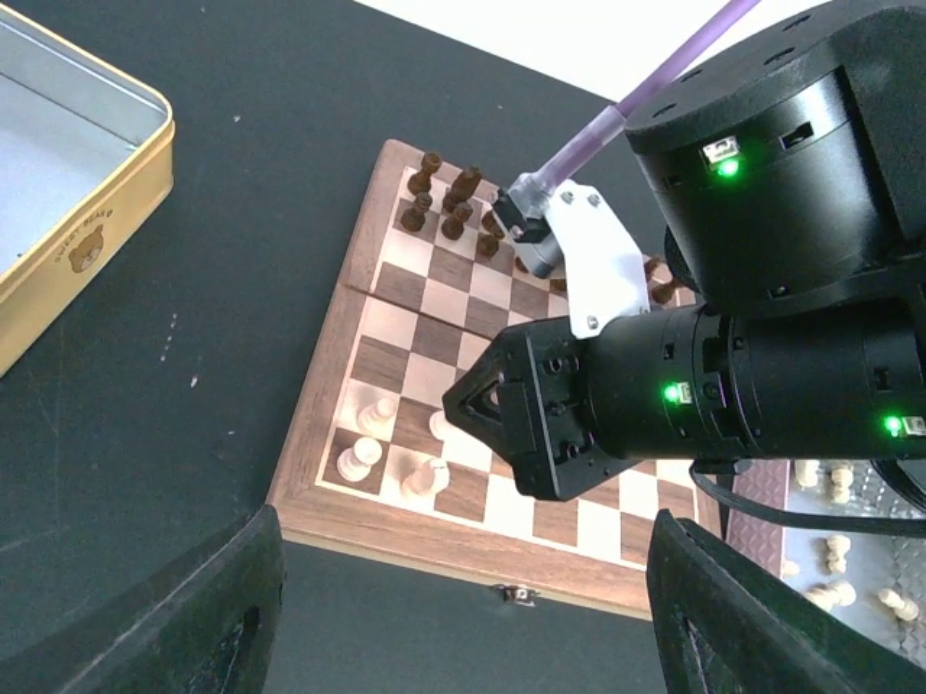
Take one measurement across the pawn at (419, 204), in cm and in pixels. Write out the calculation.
Actual size ~ 2.8 cm
Edge pixels: (408, 228), (426, 192)
Size in pixels = sqrt((426 - 408)**2 + (228 - 192)**2) = 40 px
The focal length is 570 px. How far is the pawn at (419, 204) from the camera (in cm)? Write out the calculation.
Depth = focal length * actual size / size in pixels = 570 * 2.8 / 40 = 39.9 cm
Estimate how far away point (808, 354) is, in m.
0.15
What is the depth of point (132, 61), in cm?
38.4
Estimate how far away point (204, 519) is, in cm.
27.7
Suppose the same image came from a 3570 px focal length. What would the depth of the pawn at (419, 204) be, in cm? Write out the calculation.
Depth = focal length * actual size / size in pixels = 3570 * 2.8 / 40 = 249.9 cm
